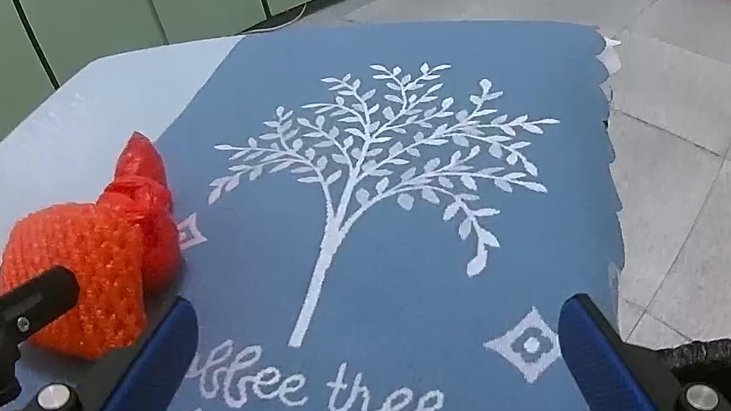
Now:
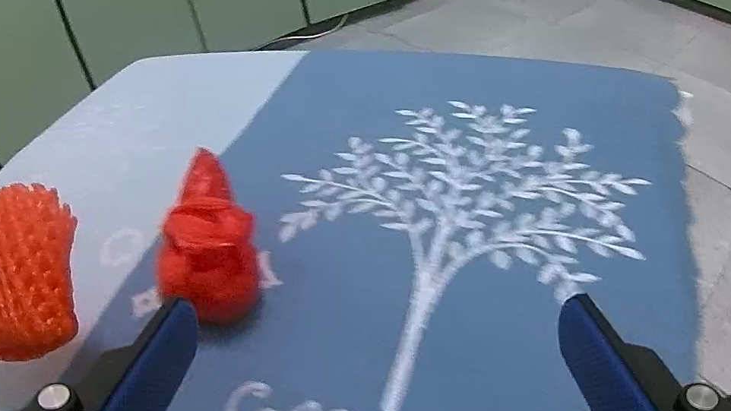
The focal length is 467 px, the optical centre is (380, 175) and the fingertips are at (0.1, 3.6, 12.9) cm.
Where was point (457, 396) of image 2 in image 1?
[358, 328]
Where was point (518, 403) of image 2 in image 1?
[417, 332]
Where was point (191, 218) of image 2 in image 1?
[118, 195]
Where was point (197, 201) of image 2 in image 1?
[126, 180]
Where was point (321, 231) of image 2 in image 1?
[243, 191]
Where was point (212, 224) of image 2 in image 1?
[132, 200]
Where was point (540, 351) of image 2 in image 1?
[445, 284]
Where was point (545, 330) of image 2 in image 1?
[446, 262]
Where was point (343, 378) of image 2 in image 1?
[257, 319]
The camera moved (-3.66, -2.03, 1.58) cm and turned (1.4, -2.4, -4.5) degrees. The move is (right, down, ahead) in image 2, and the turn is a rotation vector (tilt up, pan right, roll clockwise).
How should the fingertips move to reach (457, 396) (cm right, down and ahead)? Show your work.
In image 1: (358, 328)
Lens distortion: too large to triangulate
Depth: about 16.7 cm
Right of the camera: about 3.0 cm
Down from the camera: about 8.7 cm
Offset = (right, down, depth) - fingertips = (3.0, 8.7, 16.7) - (0.1, 3.6, 12.9) = (2.9, 5.1, 3.8) cm
Between the fingers? no
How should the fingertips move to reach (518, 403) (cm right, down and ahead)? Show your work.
In image 1: (417, 332)
Lens distortion: too large to triangulate
Depth: about 15.9 cm
Right of the camera: about 5.3 cm
Down from the camera: about 8.8 cm
Offset = (right, down, depth) - fingertips = (5.3, 8.8, 15.9) - (0.1, 3.6, 12.9) = (5.2, 5.2, 3.0) cm
Between the fingers? no
